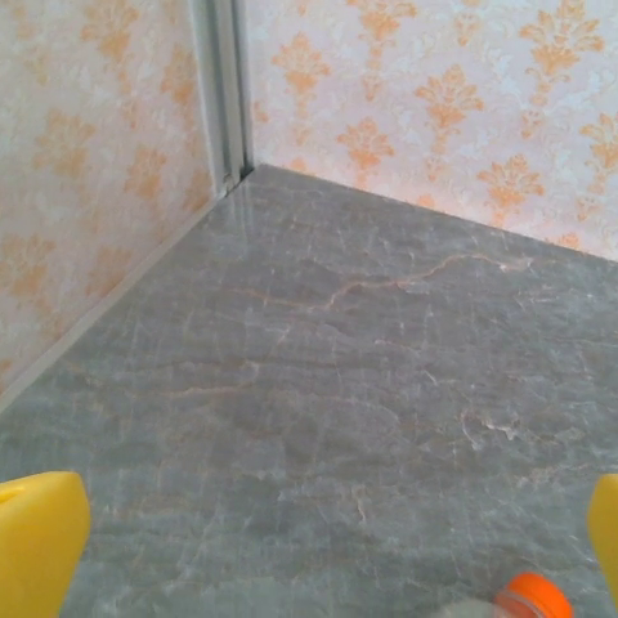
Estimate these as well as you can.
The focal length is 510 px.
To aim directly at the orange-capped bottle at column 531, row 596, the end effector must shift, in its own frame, down.
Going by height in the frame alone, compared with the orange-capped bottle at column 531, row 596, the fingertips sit higher.
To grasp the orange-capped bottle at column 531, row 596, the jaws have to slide right.
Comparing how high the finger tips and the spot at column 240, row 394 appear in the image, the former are lower.
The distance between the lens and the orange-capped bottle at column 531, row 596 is 9.0 inches.
